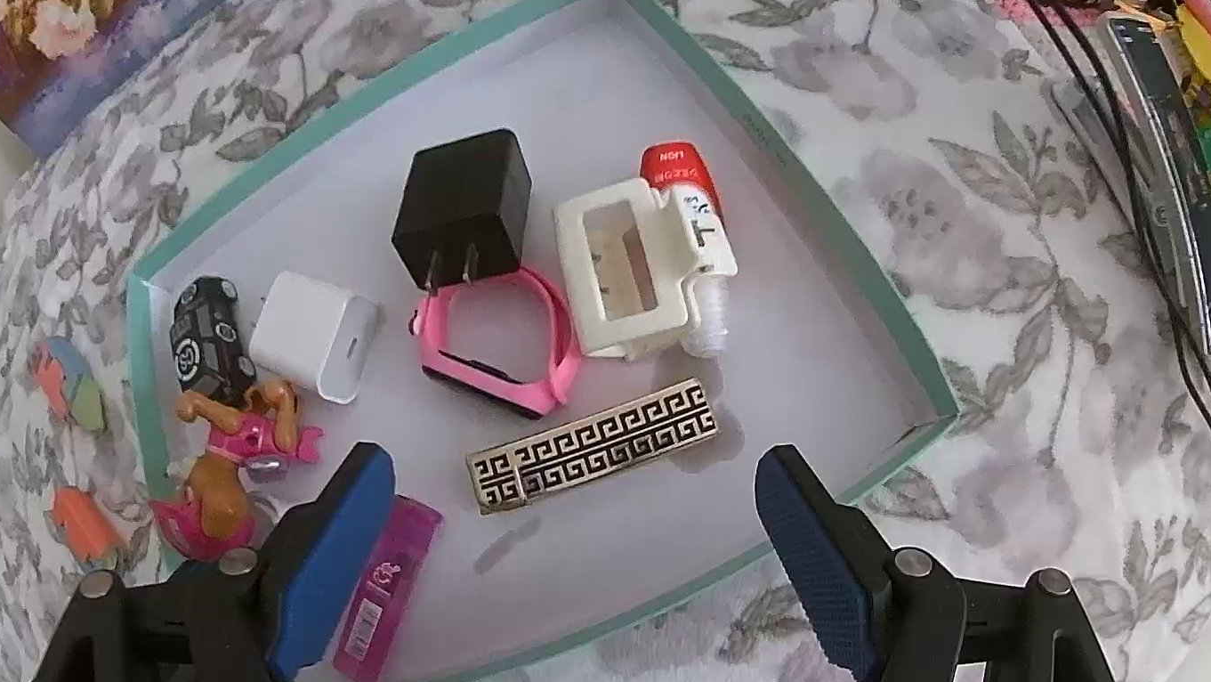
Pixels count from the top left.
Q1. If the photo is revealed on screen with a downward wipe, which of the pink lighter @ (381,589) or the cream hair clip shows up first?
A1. The cream hair clip.

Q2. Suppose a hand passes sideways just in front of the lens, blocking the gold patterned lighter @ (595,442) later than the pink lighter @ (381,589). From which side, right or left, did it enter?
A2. Left.

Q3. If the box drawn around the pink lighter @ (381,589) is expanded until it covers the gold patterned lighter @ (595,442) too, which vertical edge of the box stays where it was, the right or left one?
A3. Left.

